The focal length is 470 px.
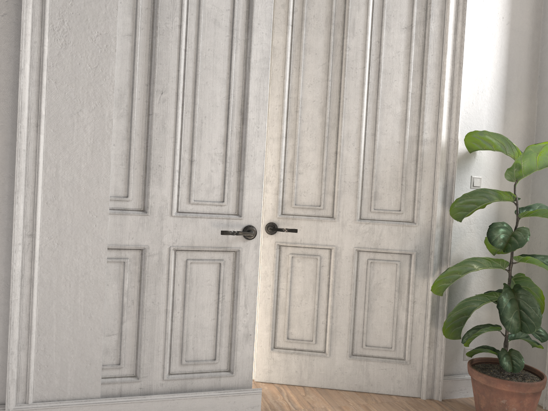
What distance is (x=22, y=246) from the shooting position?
2.22 m

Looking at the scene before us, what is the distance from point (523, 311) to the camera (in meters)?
2.42

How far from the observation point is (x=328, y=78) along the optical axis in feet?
9.69

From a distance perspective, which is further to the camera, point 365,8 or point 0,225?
point 365,8

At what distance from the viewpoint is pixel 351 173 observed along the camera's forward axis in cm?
294

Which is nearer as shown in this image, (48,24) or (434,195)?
(48,24)

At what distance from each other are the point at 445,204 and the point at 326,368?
49.5 inches

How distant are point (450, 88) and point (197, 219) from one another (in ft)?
5.61

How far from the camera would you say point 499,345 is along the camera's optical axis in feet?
10.0

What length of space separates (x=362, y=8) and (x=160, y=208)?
5.68 ft

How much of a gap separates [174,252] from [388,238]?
1.30 metres

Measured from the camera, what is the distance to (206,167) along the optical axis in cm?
251

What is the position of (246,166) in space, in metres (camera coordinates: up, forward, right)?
(0.23, 2.56, -0.15)

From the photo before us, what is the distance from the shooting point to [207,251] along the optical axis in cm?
253

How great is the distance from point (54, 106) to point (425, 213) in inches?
83.8

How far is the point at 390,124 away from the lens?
2.93 m

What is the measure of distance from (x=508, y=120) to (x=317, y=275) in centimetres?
156

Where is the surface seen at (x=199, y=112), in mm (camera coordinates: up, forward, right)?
(512, 2490, -389)

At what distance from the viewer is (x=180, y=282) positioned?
2495 mm

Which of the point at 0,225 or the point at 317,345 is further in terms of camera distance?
the point at 317,345

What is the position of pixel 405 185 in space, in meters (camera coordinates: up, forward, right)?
(0.15, 2.92, 0.81)
